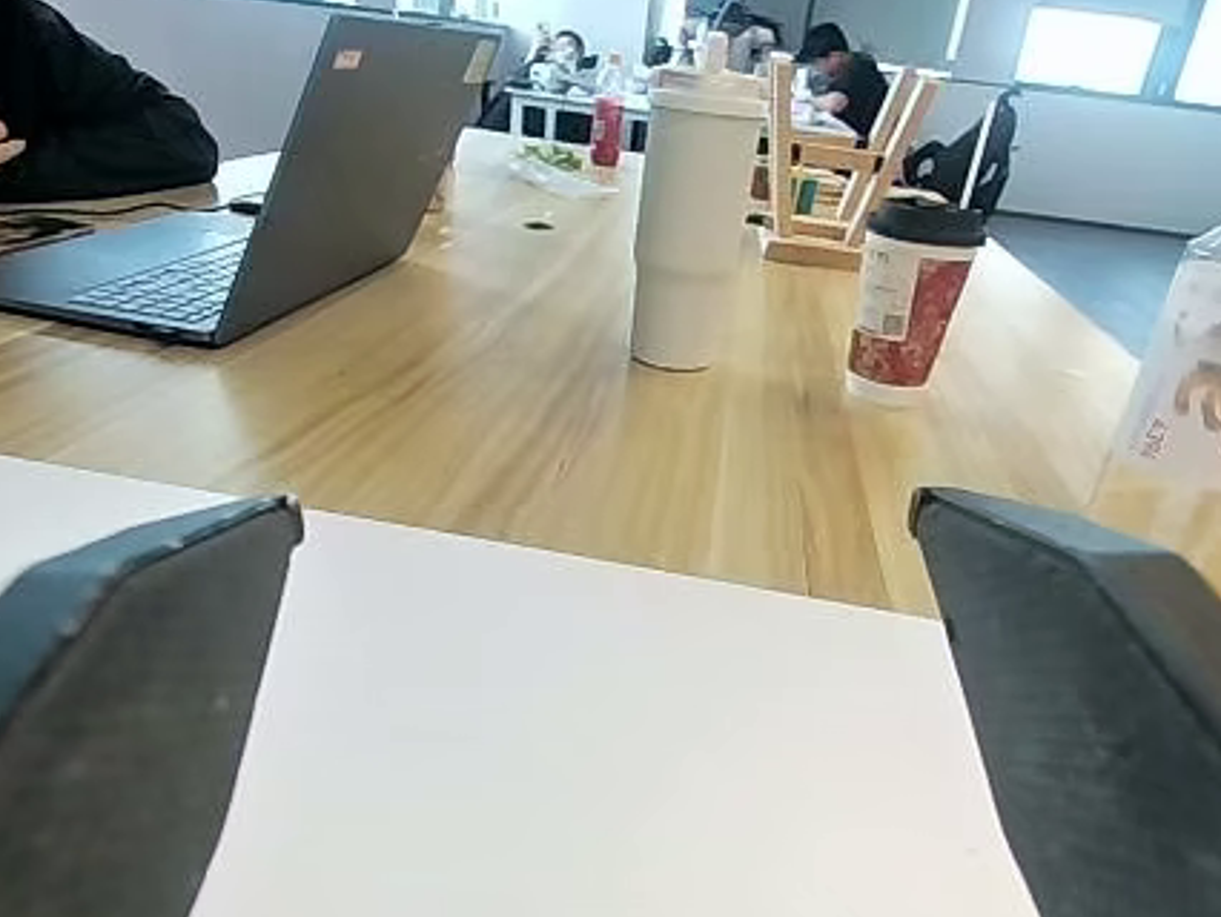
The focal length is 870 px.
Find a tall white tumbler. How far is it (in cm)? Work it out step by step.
Pixel: (703, 107)
Edges: (643, 196), (745, 207)
Span in pixels = √((745 - 643)² + (207 - 196)²) = 103 px
Real span ≈ 7.3 cm
Distance from the camera = focal length · real span / span in pixels = 870 · 7.3 / 103 = 61.7 cm
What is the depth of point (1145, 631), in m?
0.063
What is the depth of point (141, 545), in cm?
7.4
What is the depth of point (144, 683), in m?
0.070
